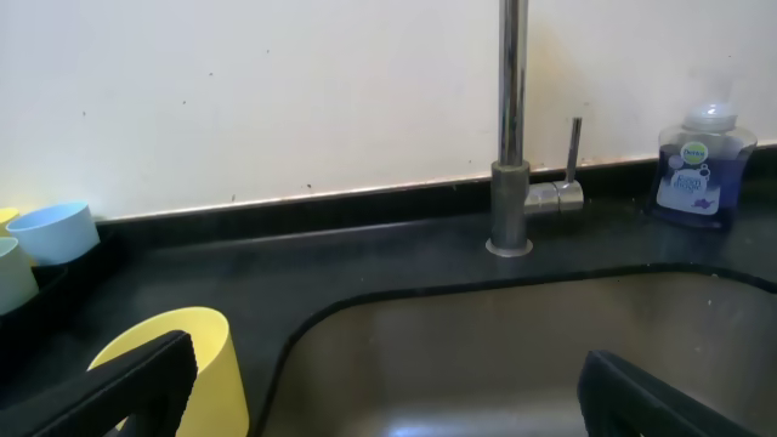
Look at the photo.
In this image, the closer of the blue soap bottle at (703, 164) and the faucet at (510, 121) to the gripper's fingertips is the faucet.
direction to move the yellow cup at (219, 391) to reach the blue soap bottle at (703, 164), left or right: right
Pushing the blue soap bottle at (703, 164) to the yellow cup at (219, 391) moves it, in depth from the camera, closer
